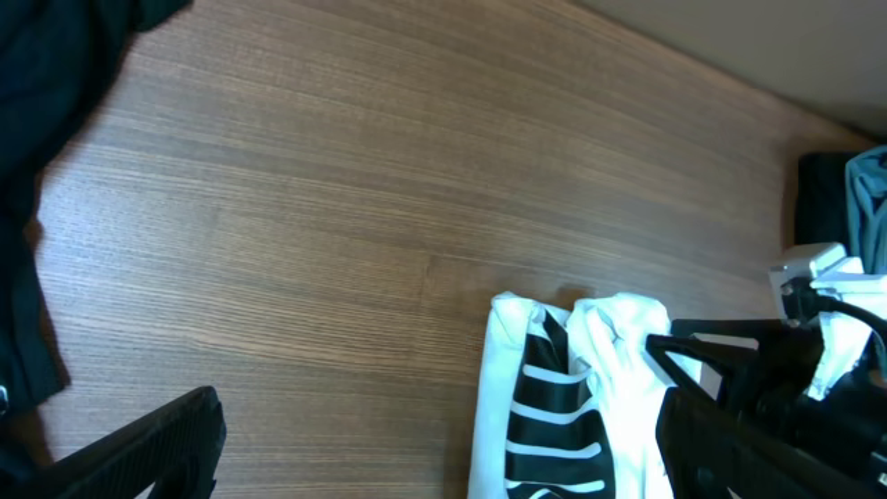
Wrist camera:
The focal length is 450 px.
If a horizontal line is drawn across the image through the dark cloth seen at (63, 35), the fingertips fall below it.
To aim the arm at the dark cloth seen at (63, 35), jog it 24.1cm to the left and 7.0cm up.
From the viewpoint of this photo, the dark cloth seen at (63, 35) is 28.2cm away.
